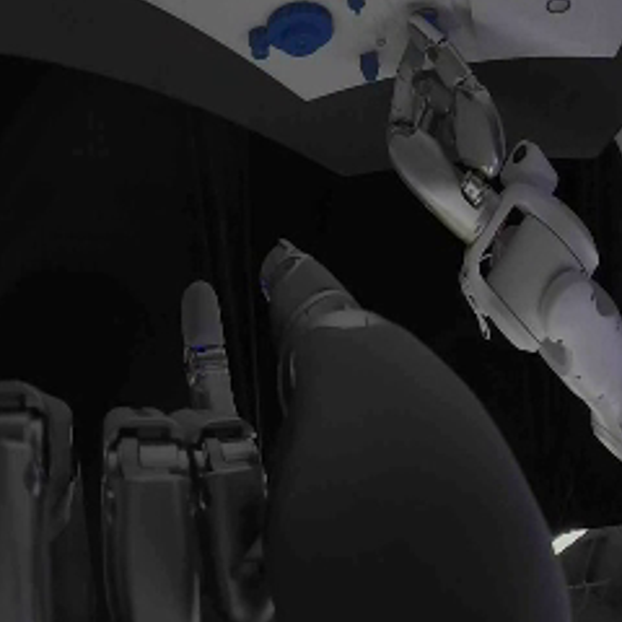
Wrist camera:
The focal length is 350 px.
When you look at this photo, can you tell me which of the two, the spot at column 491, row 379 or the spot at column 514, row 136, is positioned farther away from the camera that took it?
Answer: The spot at column 491, row 379
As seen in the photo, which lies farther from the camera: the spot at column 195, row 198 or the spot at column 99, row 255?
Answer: The spot at column 195, row 198
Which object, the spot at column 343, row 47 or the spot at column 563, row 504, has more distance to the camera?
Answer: The spot at column 563, row 504
